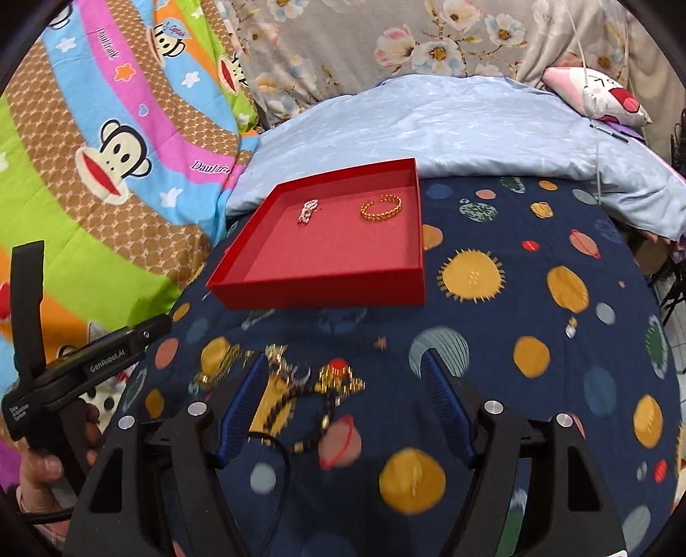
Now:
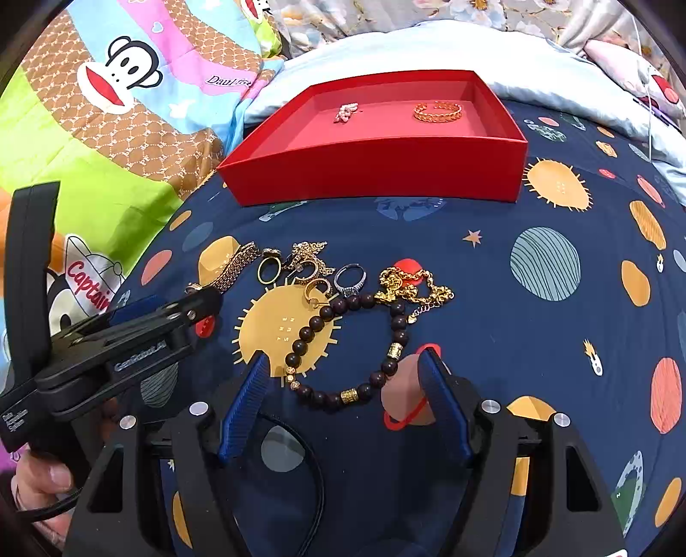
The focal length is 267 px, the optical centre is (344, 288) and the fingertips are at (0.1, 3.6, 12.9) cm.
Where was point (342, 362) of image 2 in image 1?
[295, 431]
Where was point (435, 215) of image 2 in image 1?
[357, 328]
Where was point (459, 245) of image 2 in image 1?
[371, 350]
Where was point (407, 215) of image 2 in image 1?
[337, 329]
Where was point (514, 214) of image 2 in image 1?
[419, 317]
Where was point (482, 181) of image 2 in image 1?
[393, 296]
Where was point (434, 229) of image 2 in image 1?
[355, 338]
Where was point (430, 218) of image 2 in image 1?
[352, 331]
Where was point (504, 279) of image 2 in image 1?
[401, 372]
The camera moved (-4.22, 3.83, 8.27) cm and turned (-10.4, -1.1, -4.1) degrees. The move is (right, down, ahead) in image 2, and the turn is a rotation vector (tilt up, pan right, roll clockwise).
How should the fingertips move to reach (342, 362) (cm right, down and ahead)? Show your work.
Match in image 1: (295, 431)
Lens distortion: too large to triangulate
Depth by eye ~ 13.1 cm
Right of the camera ~ -0.1 cm
Down from the camera ~ 3.8 cm
From the fingertips = (right, down, depth) - fingertips = (-0.1, 3.8, 13.1) - (0.1, 3.6, 12.9) = (-0.2, 0.2, 0.2) cm
Between the fingers? yes
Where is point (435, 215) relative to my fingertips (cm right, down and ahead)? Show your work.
Match in image 1: (357, 328)
Lens distortion: too large to triangulate
Depth by eye ~ 15.6 cm
Right of the camera ~ 5.7 cm
Down from the camera ~ -4.6 cm
From the fingertips = (right, down, depth) - fingertips = (5.7, -4.6, 15.6) - (0.1, 3.6, 12.9) = (5.6, -8.2, 2.7) cm
Between the fingers? no
